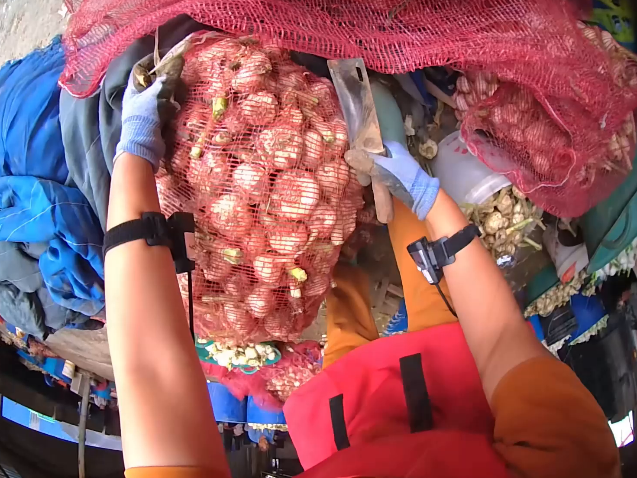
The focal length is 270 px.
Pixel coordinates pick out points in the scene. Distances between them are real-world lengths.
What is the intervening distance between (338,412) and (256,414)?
8.074 feet

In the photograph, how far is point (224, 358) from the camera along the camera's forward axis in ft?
4.028

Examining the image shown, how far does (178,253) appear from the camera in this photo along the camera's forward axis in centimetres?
26.9

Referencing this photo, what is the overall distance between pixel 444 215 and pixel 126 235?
35.3cm

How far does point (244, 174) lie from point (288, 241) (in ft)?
0.316

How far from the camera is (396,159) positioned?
1.038 ft

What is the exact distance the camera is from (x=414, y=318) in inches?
17.43

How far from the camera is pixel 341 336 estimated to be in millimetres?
603

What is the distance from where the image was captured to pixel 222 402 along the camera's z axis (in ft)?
7.468

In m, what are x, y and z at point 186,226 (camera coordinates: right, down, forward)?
(-0.153, -0.015, 0.279)

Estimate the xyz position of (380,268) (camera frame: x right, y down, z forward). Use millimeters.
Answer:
(251, 119, 1051)

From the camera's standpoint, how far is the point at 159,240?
0.737 ft

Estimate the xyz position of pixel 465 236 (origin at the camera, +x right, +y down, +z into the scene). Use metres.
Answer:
(0.184, -0.003, 0.297)

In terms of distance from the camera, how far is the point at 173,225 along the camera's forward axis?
0.268 m

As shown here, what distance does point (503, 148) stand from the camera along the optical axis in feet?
1.278

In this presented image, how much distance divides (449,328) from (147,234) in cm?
42.5
